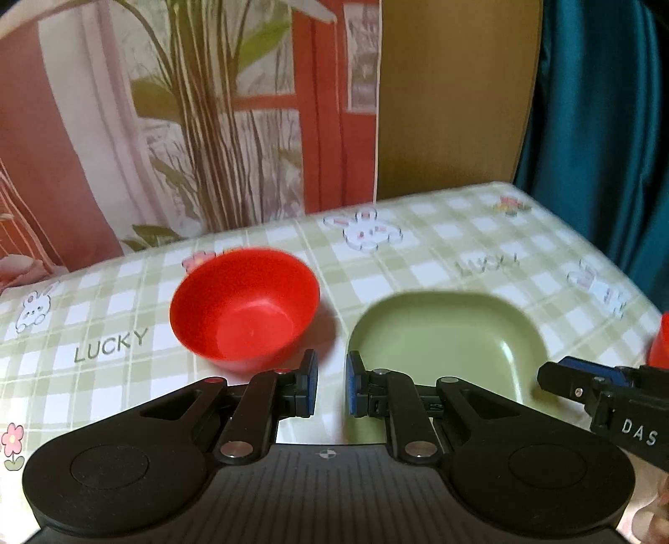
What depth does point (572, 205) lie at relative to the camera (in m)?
0.45

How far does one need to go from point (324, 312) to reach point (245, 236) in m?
0.15

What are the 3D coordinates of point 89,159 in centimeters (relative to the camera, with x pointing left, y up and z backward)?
(27.9, 13.4, -25.7)

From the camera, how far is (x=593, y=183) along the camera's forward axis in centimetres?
39.6

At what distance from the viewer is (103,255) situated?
1.143 ft

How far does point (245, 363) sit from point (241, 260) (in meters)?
0.10

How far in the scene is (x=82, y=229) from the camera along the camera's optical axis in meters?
0.31

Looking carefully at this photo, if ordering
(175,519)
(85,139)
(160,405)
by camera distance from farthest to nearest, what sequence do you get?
(85,139), (160,405), (175,519)

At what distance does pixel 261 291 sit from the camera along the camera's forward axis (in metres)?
0.28

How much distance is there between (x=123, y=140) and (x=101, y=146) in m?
0.03

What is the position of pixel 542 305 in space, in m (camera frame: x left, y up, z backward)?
(-0.230, -0.031, -0.288)

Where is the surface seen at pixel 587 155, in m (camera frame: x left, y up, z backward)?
(-0.444, 0.213, -0.378)

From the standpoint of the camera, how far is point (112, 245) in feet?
1.14

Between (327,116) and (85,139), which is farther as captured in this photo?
(327,116)

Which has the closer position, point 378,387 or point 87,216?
point 378,387

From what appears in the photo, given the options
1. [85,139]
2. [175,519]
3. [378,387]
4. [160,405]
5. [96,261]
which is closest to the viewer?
[175,519]

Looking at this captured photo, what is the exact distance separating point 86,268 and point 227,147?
9.90 inches

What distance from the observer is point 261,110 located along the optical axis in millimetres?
318

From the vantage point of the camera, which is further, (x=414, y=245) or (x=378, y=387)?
(x=414, y=245)

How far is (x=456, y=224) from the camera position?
0.39 metres

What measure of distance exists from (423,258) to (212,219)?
273 millimetres

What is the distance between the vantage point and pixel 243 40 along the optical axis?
247 mm

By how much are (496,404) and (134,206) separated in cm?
41.0
